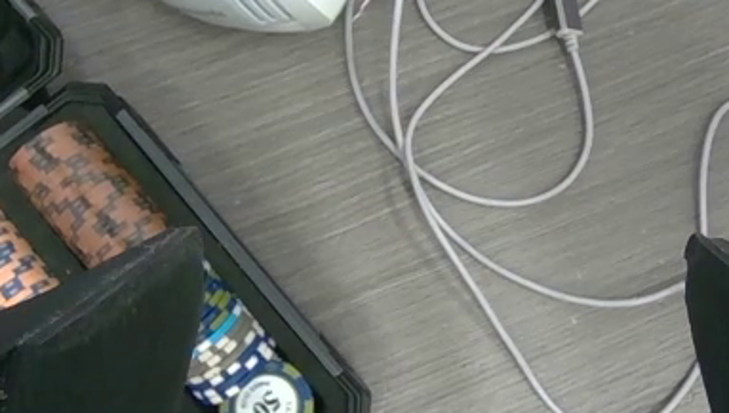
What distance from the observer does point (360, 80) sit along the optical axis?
442mm

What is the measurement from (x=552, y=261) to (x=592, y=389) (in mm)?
67

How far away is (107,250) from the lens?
364 mm

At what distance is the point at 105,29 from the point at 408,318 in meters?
0.22

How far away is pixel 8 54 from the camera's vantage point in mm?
390

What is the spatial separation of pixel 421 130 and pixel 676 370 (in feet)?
0.60

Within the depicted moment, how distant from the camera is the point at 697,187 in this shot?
1.408 feet

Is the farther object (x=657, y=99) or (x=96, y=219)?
(x=657, y=99)

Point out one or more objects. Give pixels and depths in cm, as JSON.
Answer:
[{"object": "table", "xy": [543, 164], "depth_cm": 43.3}]

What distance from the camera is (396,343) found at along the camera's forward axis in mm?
421

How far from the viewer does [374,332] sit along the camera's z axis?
0.42 meters

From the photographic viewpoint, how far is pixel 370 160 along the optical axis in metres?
0.43

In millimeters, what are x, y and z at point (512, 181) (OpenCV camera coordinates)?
(80, -13, 432)

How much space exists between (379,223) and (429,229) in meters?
0.03

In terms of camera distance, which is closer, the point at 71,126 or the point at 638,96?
the point at 71,126

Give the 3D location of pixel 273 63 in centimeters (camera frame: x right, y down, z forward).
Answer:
(-4.8, -7.7, 44.5)

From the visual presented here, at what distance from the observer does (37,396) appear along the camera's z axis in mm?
96
